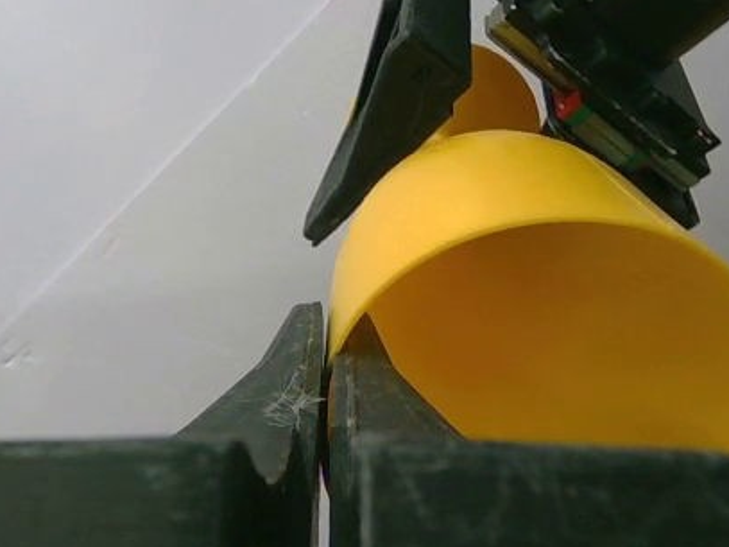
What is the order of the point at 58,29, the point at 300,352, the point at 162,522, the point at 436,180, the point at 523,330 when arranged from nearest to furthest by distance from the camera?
the point at 162,522 < the point at 300,352 < the point at 436,180 < the point at 523,330 < the point at 58,29

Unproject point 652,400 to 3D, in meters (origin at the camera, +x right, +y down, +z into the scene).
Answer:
(0.059, 0.026, 0.147)

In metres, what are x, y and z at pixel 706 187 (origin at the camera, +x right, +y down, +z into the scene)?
(0.341, -0.086, 0.708)

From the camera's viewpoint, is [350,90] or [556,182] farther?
[350,90]

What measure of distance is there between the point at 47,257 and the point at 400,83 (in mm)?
521

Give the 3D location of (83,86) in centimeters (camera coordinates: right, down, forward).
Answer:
(-25.2, -16.7, 61.1)

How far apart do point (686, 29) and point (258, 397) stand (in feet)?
0.52

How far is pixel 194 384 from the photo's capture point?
2.061 feet

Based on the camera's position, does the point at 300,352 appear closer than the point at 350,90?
Yes

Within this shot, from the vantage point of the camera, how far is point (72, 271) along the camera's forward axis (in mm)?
612

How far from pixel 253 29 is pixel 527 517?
654mm

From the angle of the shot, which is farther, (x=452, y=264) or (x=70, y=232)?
(x=70, y=232)

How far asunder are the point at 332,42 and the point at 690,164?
0.50 meters

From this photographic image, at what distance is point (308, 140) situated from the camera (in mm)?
643

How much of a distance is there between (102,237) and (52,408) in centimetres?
15.6

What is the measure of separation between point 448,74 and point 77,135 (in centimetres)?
52.3

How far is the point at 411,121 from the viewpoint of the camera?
0.608 feet

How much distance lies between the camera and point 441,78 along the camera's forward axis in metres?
0.17

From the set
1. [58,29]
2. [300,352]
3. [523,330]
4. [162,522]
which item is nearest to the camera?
[162,522]

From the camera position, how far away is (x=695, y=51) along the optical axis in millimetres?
702

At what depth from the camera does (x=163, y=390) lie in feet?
2.05

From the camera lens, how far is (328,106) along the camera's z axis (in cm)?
64.5

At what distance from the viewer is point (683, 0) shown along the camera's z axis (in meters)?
0.18
